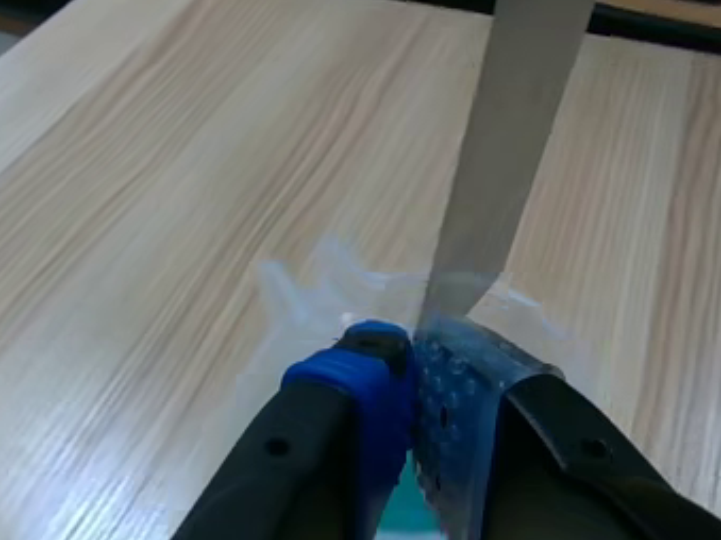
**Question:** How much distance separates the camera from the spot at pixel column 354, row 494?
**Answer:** Maybe 3.9 inches.

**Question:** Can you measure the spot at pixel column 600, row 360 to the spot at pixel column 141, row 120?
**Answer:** roughly 11.2 inches

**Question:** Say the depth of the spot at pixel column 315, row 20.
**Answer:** The depth is 22.1 inches.

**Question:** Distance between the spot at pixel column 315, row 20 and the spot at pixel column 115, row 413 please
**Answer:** 13.0 inches

